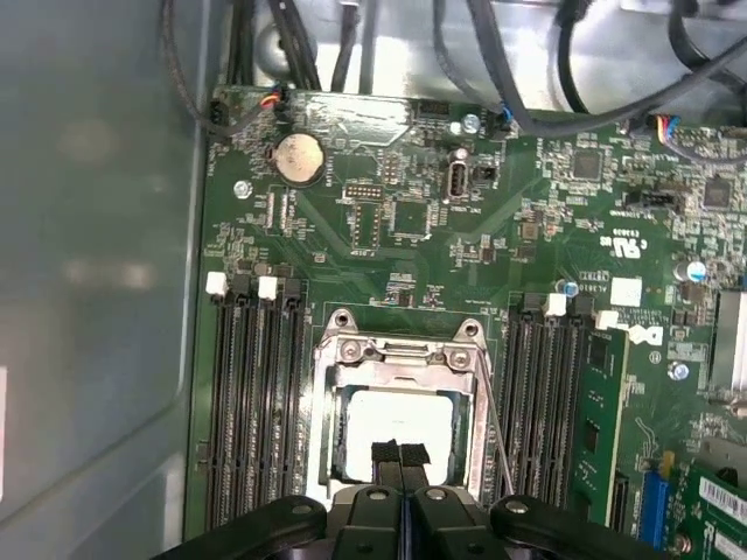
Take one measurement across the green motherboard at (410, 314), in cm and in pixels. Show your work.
Physical size ≈ 23.0 cm
Edge pixels: (199, 314), (718, 314)
Size in the image = 718 − 199 = 519 px
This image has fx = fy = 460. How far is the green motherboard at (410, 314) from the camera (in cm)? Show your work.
Depth = focal length × physical size / size in the image = 460 × 23.0 / 519 = 20.4 cm
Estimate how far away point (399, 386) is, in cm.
19.7
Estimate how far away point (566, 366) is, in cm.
20.0
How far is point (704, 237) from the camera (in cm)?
20.2
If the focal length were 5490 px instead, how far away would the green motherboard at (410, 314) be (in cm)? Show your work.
Depth = focal length × physical size / size in the image = 5490 × 23.0 / 519 = 243.3 cm
